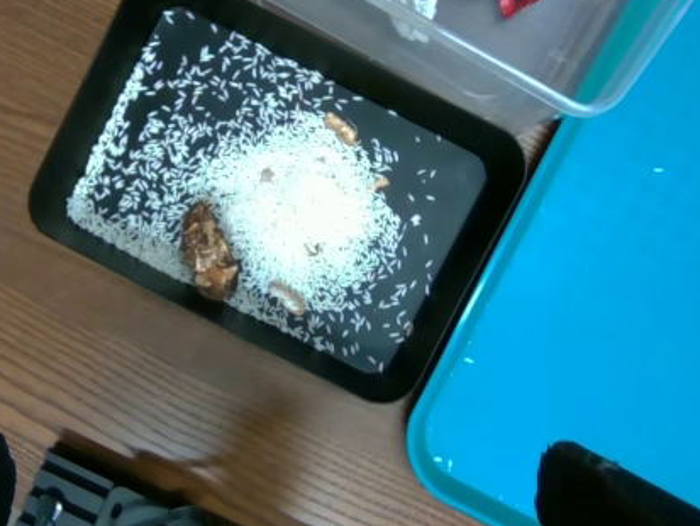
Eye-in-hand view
Measured from the camera, pixel <495, 0> is 38cm away.
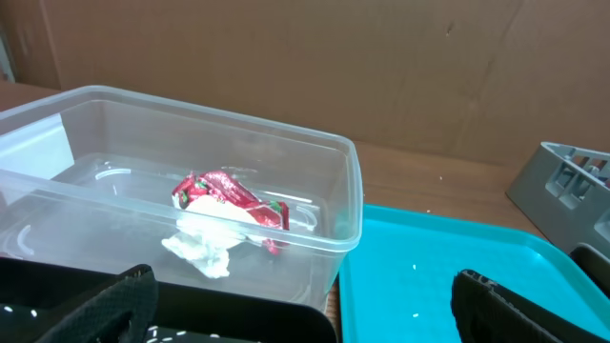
Measured from the camera, pixel <100, 66> is 57cm away.
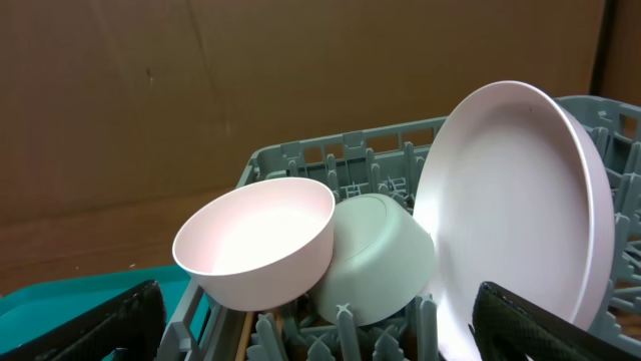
Measured from the camera, pixel <457, 222> is 27cm away.
